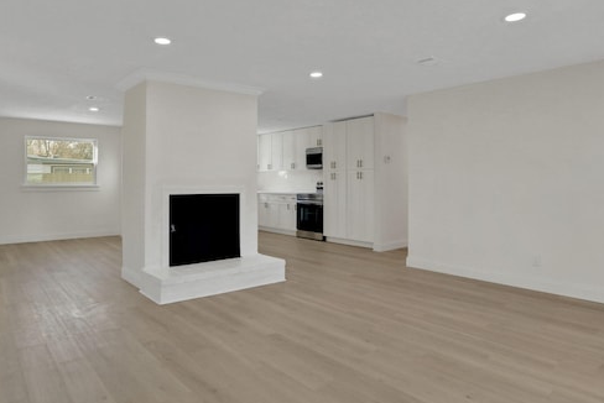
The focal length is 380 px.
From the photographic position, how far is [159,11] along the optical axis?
2695mm

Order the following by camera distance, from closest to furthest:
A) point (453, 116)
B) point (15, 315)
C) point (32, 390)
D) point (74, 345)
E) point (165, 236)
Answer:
point (32, 390) < point (74, 345) < point (15, 315) < point (165, 236) < point (453, 116)

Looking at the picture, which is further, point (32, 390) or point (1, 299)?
point (1, 299)

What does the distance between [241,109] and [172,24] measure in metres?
2.05

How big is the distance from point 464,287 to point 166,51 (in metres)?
4.18

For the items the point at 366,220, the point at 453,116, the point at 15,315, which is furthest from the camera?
the point at 366,220

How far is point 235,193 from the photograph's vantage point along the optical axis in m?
4.89

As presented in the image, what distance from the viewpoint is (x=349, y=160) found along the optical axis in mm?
7318

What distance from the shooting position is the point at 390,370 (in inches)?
102

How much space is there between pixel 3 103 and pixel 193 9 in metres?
5.02

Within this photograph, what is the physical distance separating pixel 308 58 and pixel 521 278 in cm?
354

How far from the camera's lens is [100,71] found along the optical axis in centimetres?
409

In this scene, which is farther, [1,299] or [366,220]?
[366,220]

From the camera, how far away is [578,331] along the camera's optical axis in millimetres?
3379

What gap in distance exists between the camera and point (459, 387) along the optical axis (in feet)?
7.91

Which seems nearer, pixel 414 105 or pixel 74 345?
pixel 74 345

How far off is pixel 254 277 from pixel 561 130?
3.80m

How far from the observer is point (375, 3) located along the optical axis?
267 centimetres

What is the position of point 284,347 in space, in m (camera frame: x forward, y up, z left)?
(2.89, -1.08, 0.14)

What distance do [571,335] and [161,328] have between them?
3333mm

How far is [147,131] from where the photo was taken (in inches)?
165

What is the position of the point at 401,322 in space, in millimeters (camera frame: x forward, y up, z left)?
(3483, -1050, -861)

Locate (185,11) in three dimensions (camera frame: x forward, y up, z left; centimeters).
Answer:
(271, 141, 87)
